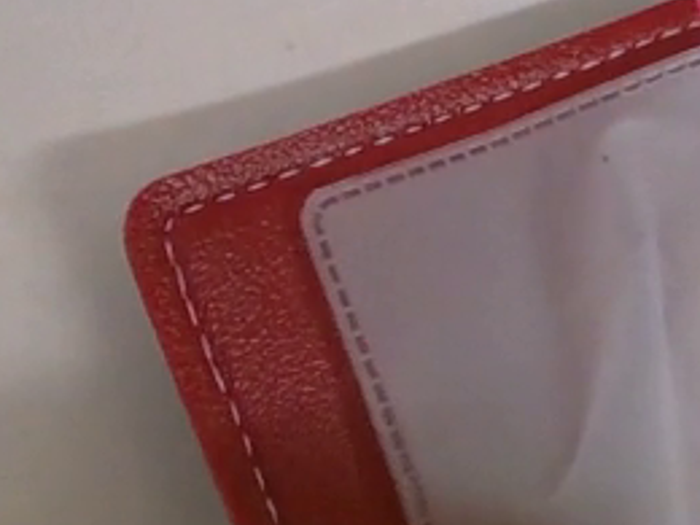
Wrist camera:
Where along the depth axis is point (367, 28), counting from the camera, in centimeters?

10.3

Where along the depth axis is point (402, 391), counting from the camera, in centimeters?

9.9

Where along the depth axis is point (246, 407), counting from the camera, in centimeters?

9.6

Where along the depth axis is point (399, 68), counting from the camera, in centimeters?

10.4

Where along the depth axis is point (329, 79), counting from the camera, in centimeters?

10.2

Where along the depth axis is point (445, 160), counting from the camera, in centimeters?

10.1

